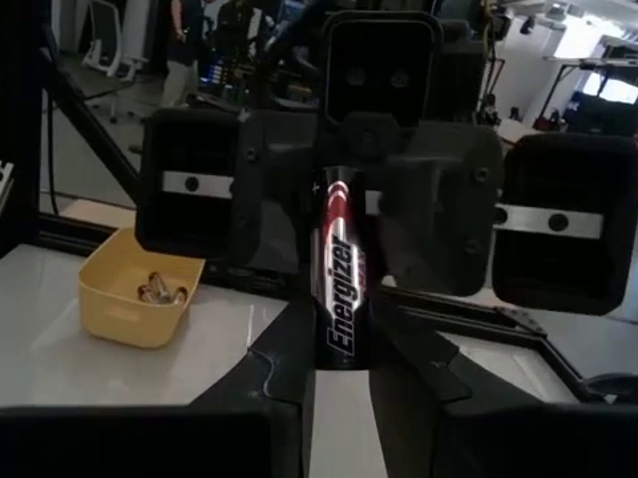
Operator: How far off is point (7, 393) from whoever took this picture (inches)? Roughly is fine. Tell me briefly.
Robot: In camera coordinates, point (7, 393) has a depth of 13 inches.
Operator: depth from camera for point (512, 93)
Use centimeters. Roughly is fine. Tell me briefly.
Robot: The camera sees point (512, 93) at a depth of 524 centimeters.
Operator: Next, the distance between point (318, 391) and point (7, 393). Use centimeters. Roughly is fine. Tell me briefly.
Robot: The distance from point (318, 391) to point (7, 393) is 27 centimeters.
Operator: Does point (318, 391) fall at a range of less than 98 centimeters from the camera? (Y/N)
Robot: Y
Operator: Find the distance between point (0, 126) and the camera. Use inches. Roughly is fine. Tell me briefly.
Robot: From where the picture was taken, point (0, 126) is about 17 inches away.
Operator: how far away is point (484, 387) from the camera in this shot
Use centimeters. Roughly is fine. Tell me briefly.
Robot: Point (484, 387) lies at roughly 6 centimeters from the camera.
